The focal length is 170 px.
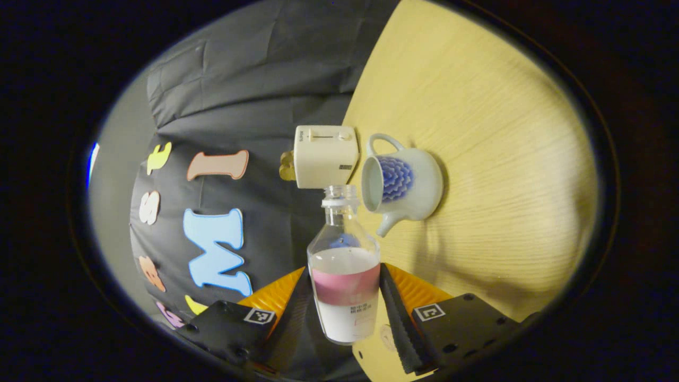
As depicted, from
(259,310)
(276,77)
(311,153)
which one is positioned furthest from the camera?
(276,77)

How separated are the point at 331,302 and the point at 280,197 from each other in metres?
0.528

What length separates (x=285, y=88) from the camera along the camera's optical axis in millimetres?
564

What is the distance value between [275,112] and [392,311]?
2.882 feet

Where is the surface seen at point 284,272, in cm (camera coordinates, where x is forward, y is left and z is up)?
(50.2, 19.8, -30.9)

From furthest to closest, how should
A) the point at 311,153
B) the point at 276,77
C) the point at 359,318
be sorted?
1. the point at 276,77
2. the point at 311,153
3. the point at 359,318

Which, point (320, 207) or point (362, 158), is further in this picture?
point (320, 207)

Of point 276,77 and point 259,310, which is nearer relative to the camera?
point 259,310

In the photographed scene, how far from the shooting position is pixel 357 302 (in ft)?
0.343

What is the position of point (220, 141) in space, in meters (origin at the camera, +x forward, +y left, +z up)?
(0.616, 0.569, 0.282)

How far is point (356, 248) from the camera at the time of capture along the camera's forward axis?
11.4 centimetres

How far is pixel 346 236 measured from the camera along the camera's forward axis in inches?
4.67

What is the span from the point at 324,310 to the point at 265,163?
2.086 feet

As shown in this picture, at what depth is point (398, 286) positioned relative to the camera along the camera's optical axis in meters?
0.097

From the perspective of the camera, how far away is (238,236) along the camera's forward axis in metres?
0.504

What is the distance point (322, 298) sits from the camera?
0.113 meters

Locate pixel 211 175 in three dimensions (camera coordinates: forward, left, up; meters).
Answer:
(0.556, 0.544, 0.086)

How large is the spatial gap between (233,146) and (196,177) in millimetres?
235

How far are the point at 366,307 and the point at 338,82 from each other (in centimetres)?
74.7

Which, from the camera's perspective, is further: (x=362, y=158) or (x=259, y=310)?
(x=362, y=158)

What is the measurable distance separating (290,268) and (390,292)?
20.34 inches

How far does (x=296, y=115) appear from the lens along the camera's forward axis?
701 mm

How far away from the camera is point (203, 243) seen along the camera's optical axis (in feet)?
1.518
